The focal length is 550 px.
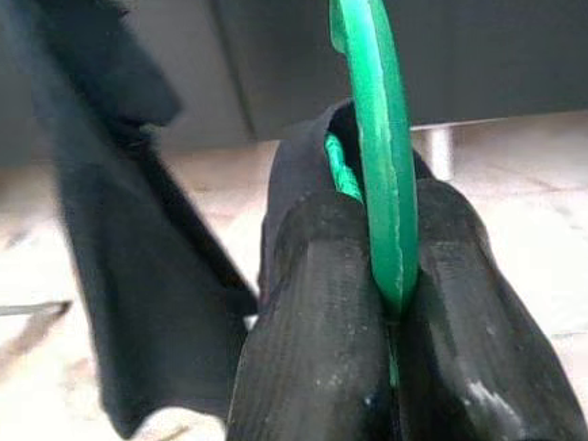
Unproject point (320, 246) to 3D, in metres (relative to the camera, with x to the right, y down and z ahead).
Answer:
(0.003, 0.003, 0.071)

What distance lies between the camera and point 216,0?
0.838 metres

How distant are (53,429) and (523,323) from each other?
1.050m

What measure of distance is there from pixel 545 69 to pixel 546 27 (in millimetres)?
75

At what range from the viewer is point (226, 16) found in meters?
0.855

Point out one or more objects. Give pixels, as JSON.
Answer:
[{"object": "green hanger", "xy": [375, 142]}]

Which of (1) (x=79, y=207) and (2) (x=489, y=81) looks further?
(2) (x=489, y=81)

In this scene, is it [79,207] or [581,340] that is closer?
[79,207]

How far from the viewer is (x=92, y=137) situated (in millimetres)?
313

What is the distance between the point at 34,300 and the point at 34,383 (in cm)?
19.6

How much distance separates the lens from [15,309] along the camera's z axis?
40.26 inches

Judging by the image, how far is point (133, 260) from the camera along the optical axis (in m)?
0.340

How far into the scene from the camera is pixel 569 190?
1077 millimetres

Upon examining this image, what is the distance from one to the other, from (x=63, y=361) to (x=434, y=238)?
3.621 feet

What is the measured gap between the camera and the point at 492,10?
80.5 centimetres

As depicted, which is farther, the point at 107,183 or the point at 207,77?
the point at 207,77

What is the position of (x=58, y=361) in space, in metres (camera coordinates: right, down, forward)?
(-0.427, 0.256, 1.053)

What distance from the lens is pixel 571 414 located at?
0.200ft
